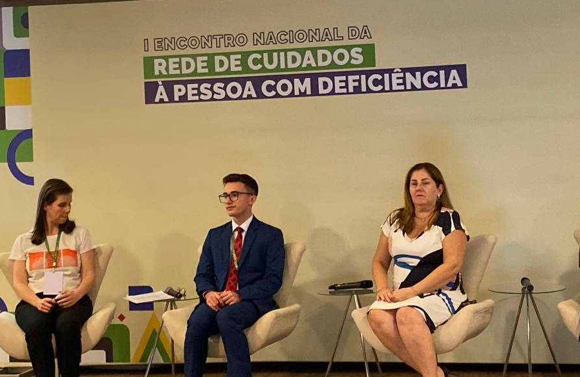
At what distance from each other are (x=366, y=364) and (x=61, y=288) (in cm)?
182

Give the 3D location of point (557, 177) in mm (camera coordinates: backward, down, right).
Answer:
(-5273, -66, 1666)

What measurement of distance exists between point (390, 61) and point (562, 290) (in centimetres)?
179

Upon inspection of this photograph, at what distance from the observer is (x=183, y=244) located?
5785 mm

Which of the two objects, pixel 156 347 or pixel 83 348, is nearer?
pixel 83 348

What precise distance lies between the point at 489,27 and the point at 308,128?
4.37 feet

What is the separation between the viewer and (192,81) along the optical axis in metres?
5.78

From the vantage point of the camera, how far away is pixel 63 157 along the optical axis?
5936 mm

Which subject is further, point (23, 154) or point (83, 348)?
point (23, 154)

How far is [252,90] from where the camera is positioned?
570 cm

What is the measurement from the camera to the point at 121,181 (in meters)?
5.87

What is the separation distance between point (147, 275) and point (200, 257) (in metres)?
1.04

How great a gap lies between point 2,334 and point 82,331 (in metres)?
0.44

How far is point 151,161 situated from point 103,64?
758 mm

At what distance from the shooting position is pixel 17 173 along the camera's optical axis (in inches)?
235

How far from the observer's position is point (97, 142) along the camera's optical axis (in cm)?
590

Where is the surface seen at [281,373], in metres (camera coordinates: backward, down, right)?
(-5.62, 1.22, -0.05)

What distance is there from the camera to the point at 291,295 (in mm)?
5671

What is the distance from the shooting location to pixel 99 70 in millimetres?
5901

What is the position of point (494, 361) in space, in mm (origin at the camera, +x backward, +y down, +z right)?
(-5372, 1099, 1293)
